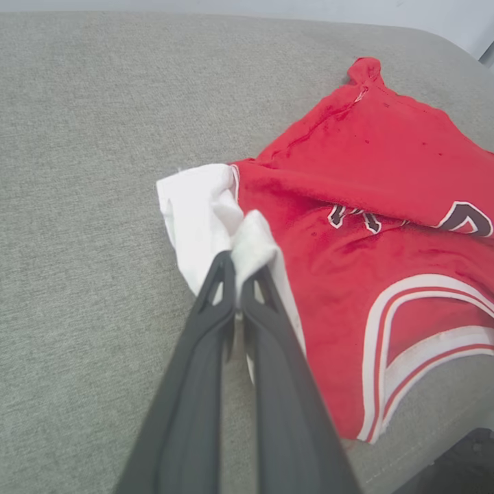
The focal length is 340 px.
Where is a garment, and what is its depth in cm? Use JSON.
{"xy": [372, 182], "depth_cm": 27.1}
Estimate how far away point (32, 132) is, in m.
0.230
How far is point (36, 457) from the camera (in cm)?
14.7
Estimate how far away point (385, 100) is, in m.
0.341
